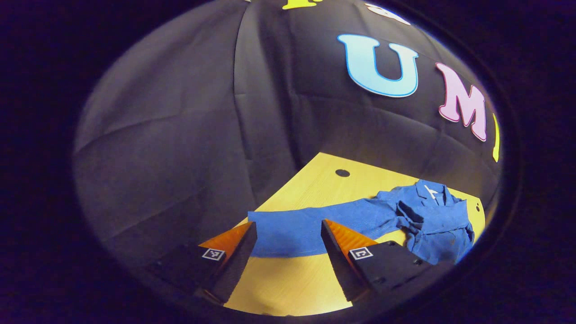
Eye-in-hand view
Along the viewing direction, how far away is the tabletop seen at column 342, row 173?
477 millimeters.

What's the depth of the sleeve seen at column 289, row 235 in this frame?
250 millimeters.

i need the depth for the surface at column 164, row 168
381 millimeters.

So how far away from us is the surface at column 360, row 190 in this picture?
386 millimeters.

The surface at column 222, row 264 is it farther from camera than the surface at column 287, row 109? True or false?
False.

Going by depth from the camera, is the surface at column 206, row 182 the nearer one relative to the surface at column 347, row 246? True or false?
False.

